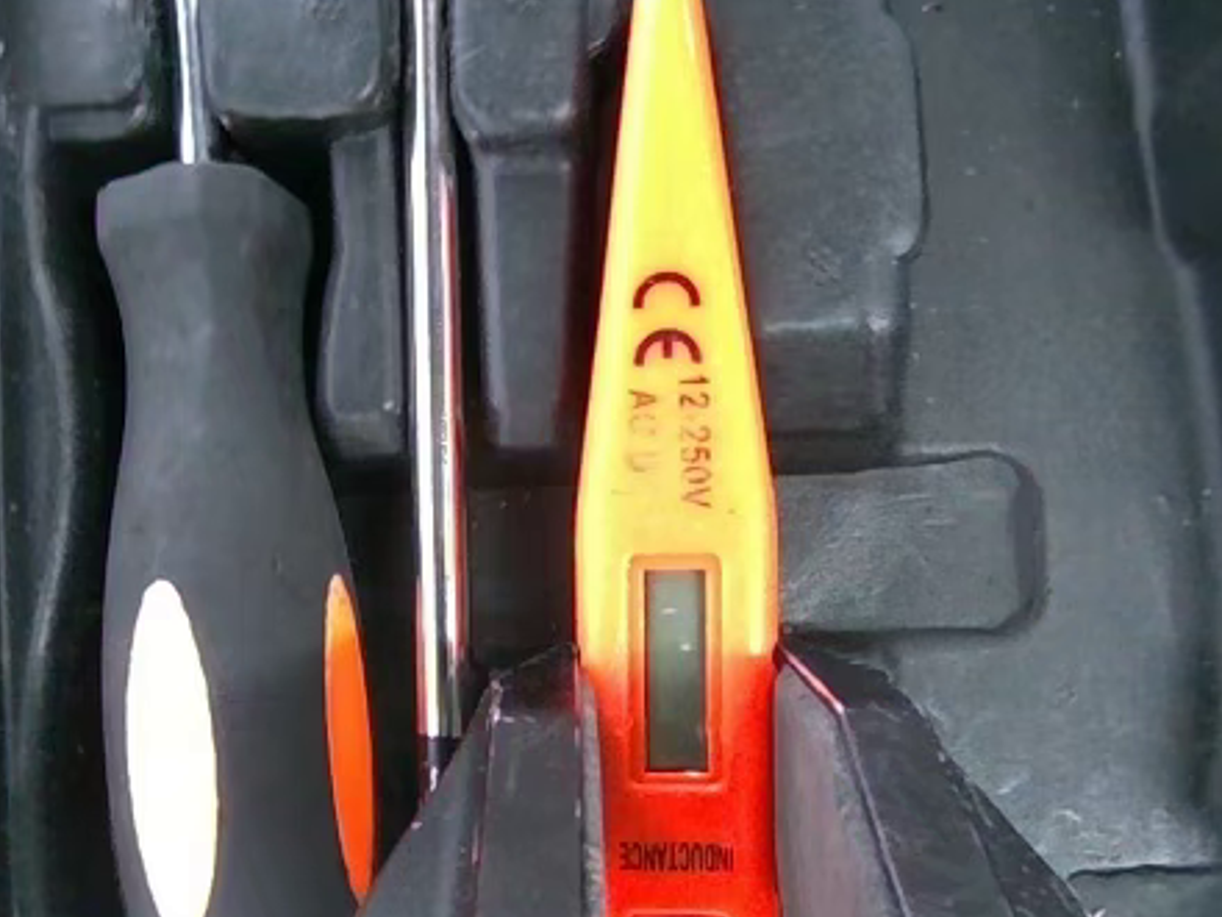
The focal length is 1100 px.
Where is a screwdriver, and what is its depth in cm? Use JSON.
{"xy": [234, 682], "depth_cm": 9.8}
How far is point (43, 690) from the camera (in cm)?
10.1
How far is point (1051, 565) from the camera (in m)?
0.118
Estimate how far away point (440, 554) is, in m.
0.103
